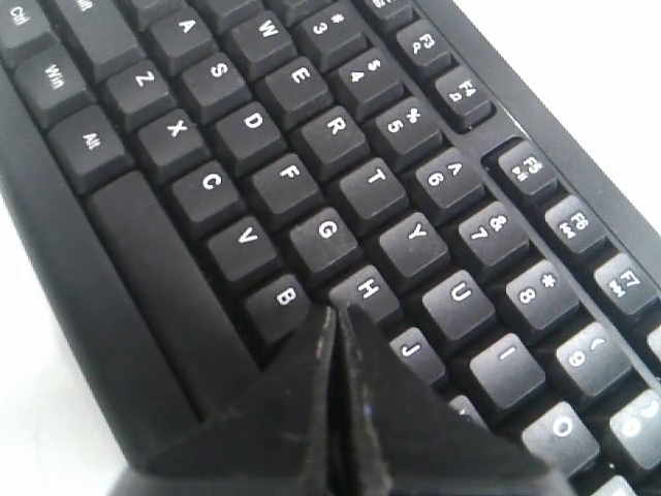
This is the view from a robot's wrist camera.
how far to strafe and how far to raise or lower to aim at the keyboard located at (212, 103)
In millimeters, please. A rough figure will do.
Answer: left by 34 millimetres, up by 56 millimetres
How far in the gripper's pointing direction does the keyboard lie beyond the fingertips in millimeters? A rough figure will do.
Answer: around 47 millimetres
